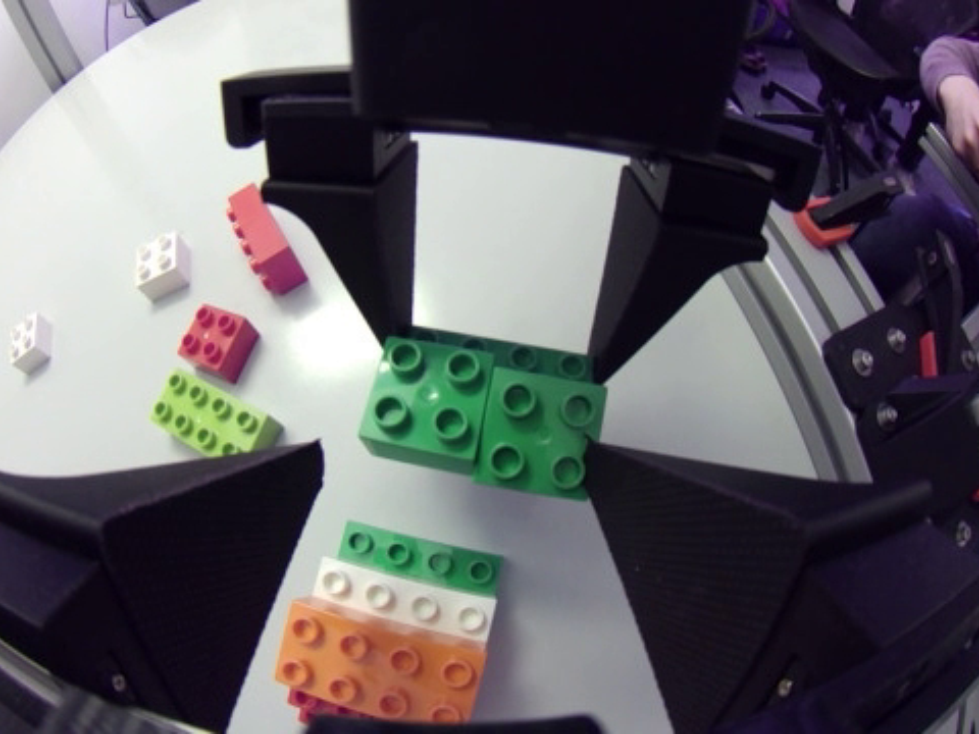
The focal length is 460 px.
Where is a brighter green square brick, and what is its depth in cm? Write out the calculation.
Position in the image: (423, 414)
Endpoints: (414, 462), (436, 346)
Span in the image = sqrt((436 - 414)^2 + (462 - 346)^2) = 118 px
Physical span: about 3.2 cm
Depth = focal length * physical span / span in the image = 460 * 3.2 / 118 = 12.5 cm
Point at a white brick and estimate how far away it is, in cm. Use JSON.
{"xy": [433, 608], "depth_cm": 13.3}
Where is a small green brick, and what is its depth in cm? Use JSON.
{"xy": [419, 559], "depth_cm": 16.1}
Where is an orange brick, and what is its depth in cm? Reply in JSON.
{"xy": [386, 669], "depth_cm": 11.1}
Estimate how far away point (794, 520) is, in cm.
4.2
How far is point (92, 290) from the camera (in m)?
0.260
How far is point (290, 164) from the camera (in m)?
0.104
